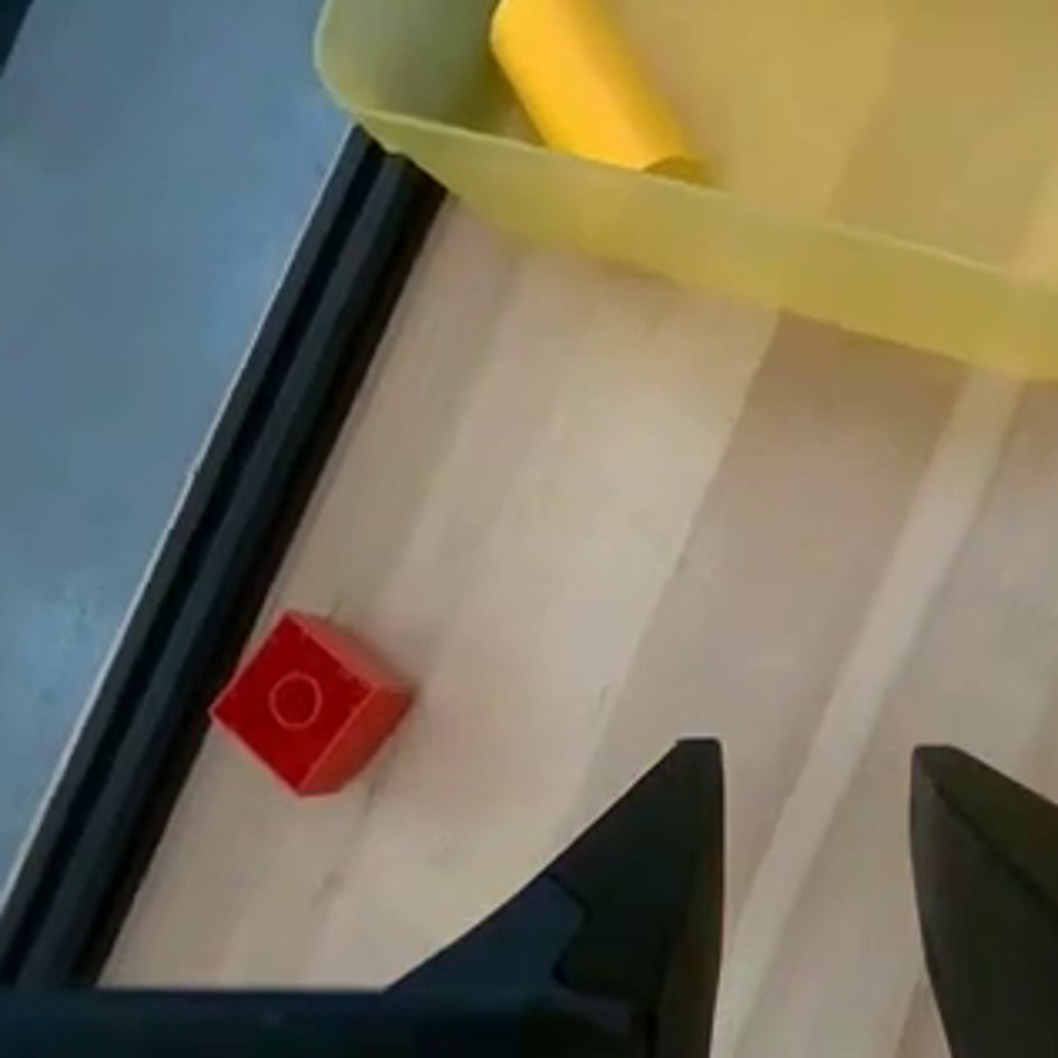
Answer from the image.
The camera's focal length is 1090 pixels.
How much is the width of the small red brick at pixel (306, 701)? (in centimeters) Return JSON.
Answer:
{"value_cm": 3.7}
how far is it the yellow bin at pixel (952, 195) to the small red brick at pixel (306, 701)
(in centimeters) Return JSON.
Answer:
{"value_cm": 19.7}
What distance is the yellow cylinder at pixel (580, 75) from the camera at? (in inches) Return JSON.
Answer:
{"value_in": 9.9}
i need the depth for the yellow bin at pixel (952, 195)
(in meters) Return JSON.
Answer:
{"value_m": 0.262}
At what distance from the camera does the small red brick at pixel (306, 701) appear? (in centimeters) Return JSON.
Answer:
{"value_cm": 25.6}
